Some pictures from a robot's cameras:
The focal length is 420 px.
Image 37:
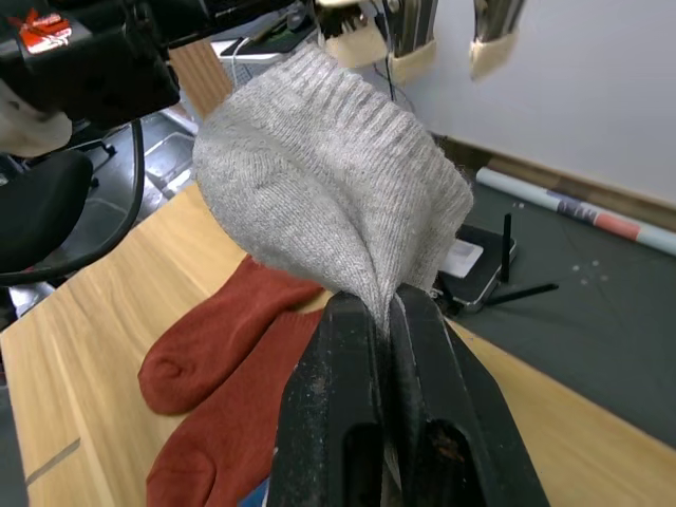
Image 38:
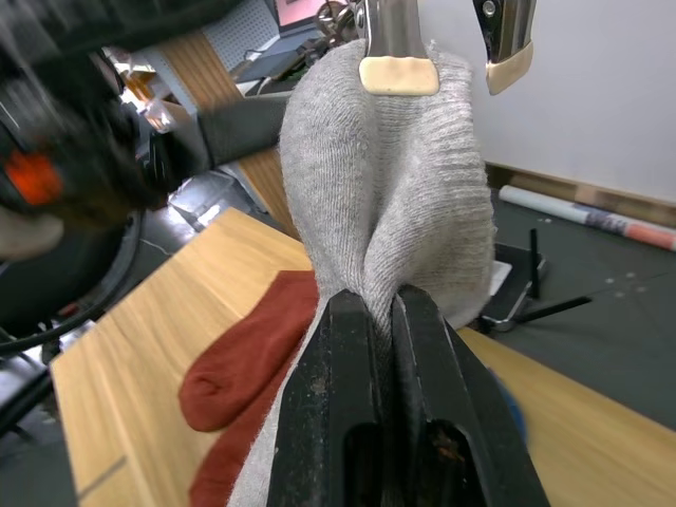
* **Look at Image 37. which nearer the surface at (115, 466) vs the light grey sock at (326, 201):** The light grey sock at (326, 201).
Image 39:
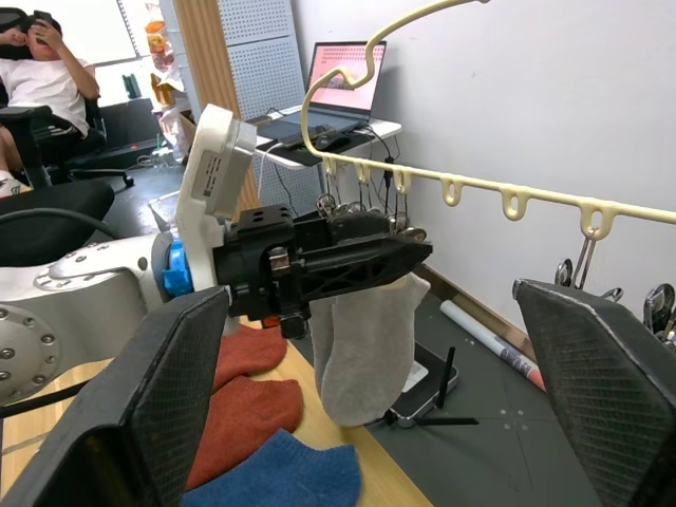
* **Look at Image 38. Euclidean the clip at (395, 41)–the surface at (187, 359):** 14 inches.
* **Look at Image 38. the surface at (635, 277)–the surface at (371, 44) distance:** 40 inches.
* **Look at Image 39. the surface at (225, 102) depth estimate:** 21 inches.
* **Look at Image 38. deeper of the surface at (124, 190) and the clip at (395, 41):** The surface at (124, 190).
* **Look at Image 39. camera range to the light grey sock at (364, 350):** 13 inches.
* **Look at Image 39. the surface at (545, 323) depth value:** 4 inches.
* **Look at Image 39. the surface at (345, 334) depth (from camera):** 12 inches.
